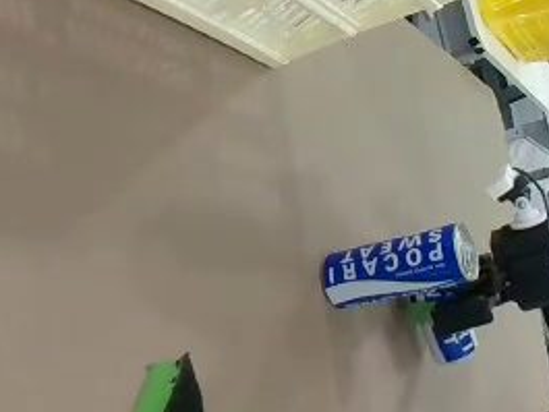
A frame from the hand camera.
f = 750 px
Q1. In terms of distance to the camera, which is greater: the spot at [1, 406] or the standing can seen at [400, 266]?
A1. The standing can seen at [400, 266].

Q2. Do you think the spot at [322, 259] or the spot at [206, 288] is closer to the camera?
A2. The spot at [206, 288].

Q3. What is the distance between the camera and the spot at [230, 112]? Round it. Spell it out.
A3. Sixty-one centimetres.

Q4. What's the distance from my viewpoint to the spot at [270, 141]? Round it. Spell it out.
A4. Sixty-five centimetres.

Q5. Q: distance between the spot at [206, 288] and the standing can seen at [400, 266]? Round it. Spell it out.
A5. Eighteen centimetres.

